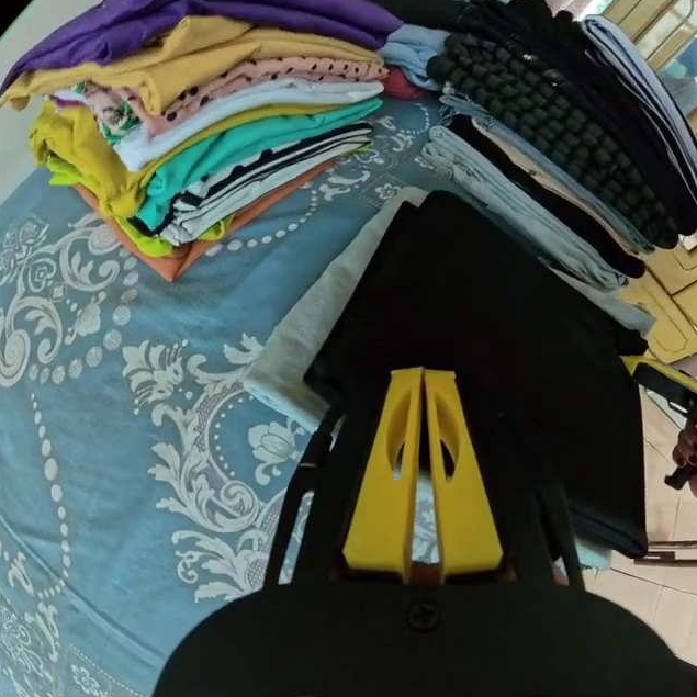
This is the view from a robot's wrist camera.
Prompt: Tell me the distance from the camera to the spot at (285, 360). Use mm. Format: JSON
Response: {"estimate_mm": 223}

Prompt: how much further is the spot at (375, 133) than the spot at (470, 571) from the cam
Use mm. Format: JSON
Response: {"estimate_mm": 408}

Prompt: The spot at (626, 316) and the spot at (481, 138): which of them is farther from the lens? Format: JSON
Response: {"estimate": "spot at (481, 138)"}

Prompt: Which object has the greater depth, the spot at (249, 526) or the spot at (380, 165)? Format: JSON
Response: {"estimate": "spot at (380, 165)"}

